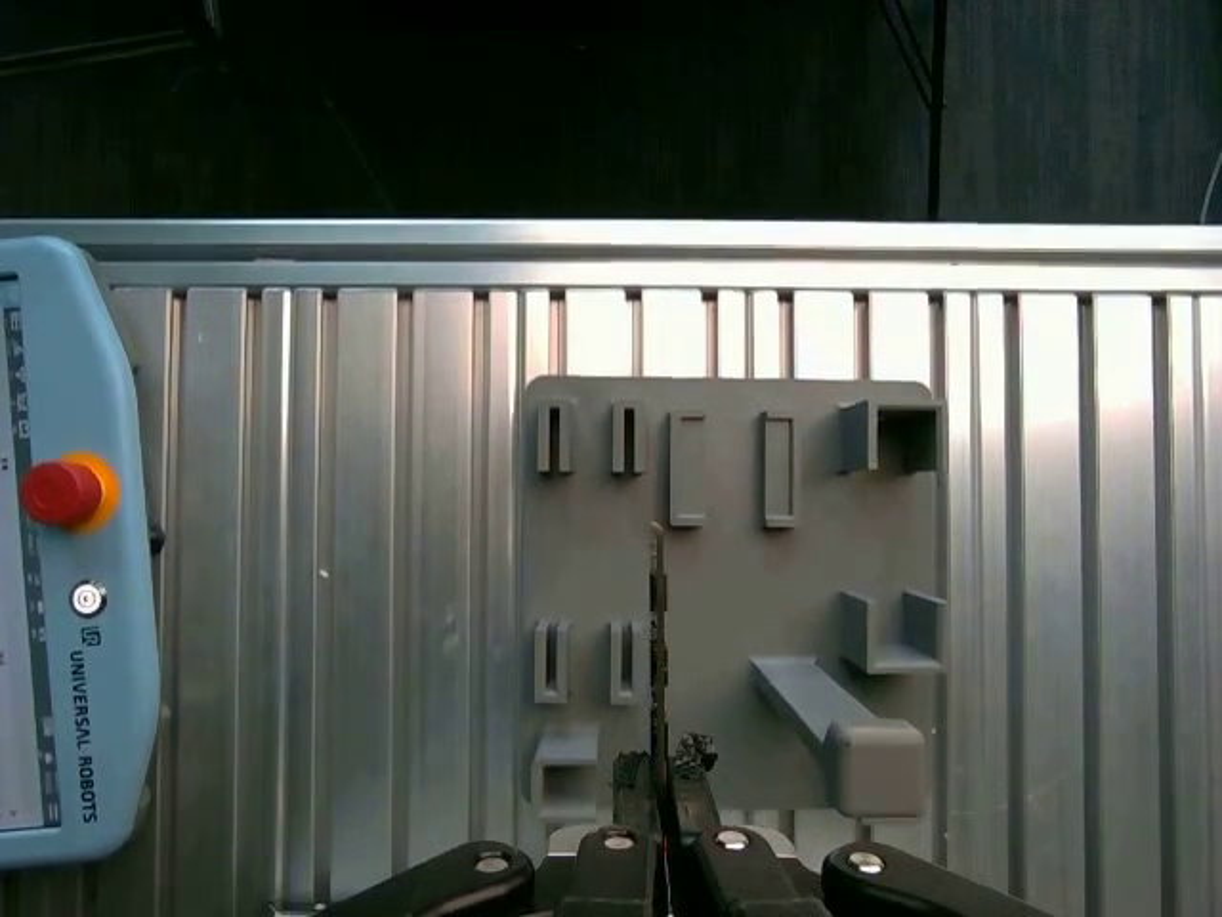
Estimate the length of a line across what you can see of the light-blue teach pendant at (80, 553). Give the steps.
Real span ≈ 28.5 cm
Edges: (80, 251), (80, 860)
Span in pixels = 860 - 251 = 609 px
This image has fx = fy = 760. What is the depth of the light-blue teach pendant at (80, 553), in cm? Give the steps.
Distance from the camera = focal length × real span / span in pixels = 760 × 28.5 / 609 = 35.6 cm
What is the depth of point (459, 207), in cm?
120.4
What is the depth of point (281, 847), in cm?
38.4
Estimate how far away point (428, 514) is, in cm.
38.8
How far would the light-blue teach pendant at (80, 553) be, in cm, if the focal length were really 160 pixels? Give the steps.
Distance from the camera = focal length × real span / span in pixels = 160 × 28.5 / 609 = 7.5 cm
